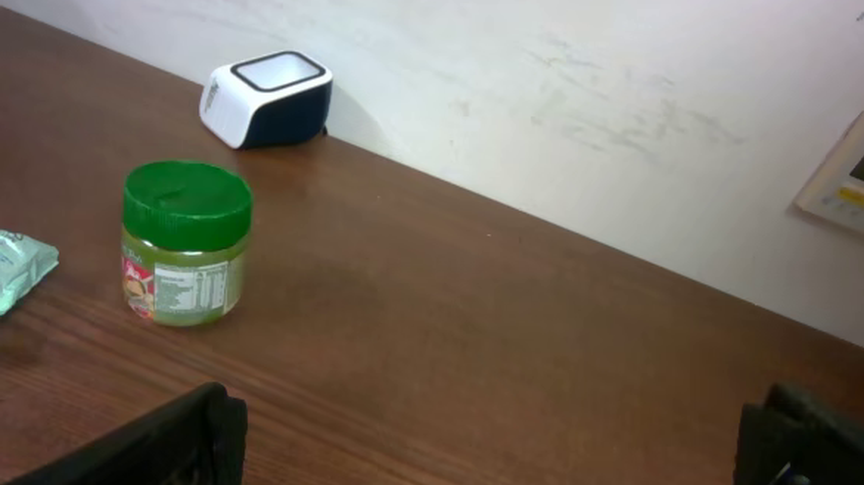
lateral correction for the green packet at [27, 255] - Left
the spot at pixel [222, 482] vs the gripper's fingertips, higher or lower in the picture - Lower
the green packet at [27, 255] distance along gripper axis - 16.5 cm
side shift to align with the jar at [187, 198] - Left 15.8 cm
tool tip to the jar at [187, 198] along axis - 18.0 cm
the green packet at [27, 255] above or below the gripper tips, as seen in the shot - Above
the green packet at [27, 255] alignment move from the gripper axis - Left 24.9 cm / down 4.8 cm
